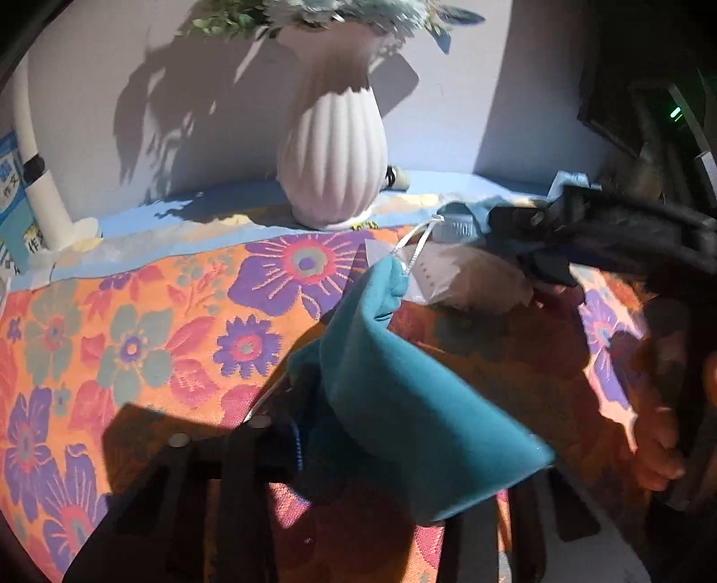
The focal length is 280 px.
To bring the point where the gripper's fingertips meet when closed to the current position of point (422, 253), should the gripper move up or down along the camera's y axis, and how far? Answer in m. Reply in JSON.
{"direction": "up", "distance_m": 0.064}

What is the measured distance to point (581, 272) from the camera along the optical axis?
0.220 metres

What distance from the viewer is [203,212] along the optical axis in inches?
9.75

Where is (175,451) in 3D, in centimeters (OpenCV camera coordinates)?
(-5.6, 4.7, 6.2)

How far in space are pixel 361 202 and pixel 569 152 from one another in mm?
486

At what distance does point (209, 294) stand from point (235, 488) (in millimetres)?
144

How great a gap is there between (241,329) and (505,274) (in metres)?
0.164

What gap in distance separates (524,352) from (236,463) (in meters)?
0.173

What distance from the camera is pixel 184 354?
0.136 meters

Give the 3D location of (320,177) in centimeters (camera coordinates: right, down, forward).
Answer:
(-2.5, -8.7, 18.2)

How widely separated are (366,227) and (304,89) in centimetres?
12.5

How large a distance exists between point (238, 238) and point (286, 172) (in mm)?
69

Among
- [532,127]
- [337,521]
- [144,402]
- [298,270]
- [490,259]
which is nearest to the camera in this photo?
[337,521]

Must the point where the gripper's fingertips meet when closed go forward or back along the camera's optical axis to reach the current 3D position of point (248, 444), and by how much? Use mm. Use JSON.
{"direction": "back", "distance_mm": 64}

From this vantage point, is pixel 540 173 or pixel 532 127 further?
pixel 540 173

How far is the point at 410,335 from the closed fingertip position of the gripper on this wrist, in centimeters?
4.5

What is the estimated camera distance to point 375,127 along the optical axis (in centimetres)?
17.4

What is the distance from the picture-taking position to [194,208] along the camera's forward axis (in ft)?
0.838

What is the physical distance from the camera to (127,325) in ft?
0.464

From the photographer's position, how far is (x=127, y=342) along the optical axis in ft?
0.438

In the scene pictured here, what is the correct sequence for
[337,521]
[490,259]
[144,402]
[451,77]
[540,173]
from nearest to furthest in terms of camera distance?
[337,521], [144,402], [490,259], [451,77], [540,173]

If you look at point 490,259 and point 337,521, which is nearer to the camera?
point 337,521

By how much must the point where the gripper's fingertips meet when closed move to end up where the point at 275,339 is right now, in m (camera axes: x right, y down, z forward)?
(-0.046, -0.012, 0.020)

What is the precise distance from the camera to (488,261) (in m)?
0.155

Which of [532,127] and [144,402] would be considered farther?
[532,127]

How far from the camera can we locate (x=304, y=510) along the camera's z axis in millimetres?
92

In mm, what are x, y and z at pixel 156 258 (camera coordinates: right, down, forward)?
(-170, -35, 187)
